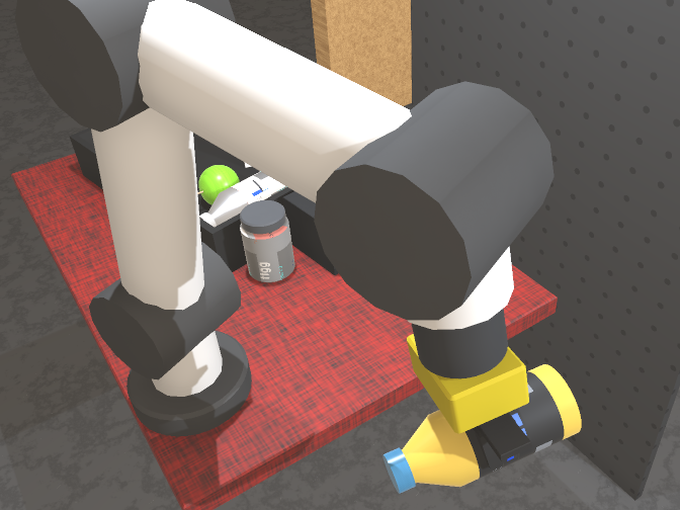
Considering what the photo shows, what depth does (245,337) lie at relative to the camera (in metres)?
0.86

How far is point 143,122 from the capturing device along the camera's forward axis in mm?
515

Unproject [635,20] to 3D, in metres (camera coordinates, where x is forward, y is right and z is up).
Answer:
(1.031, 0.443, 0.351)

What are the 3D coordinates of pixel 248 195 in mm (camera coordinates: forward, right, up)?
(1001, -131, 85)

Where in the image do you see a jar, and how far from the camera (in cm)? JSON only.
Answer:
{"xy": [267, 241], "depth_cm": 88.5}

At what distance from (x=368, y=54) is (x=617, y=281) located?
1747 mm

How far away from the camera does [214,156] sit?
3.947ft

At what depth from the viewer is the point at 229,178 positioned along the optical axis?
104.3 cm

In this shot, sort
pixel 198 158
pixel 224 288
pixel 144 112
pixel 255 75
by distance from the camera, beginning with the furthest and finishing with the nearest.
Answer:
1. pixel 198 158
2. pixel 224 288
3. pixel 144 112
4. pixel 255 75

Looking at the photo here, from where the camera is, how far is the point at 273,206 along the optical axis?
2.959ft

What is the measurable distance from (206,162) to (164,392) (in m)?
0.54

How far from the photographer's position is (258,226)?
874 mm

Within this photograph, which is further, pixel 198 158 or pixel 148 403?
pixel 198 158

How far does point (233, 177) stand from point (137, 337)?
43.1 centimetres

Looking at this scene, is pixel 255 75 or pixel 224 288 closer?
pixel 255 75

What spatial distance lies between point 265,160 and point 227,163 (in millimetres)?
770

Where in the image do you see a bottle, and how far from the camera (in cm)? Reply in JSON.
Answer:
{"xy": [464, 451], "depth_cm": 49.6}

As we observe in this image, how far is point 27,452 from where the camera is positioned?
171.6cm

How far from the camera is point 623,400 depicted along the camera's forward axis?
4.566 ft
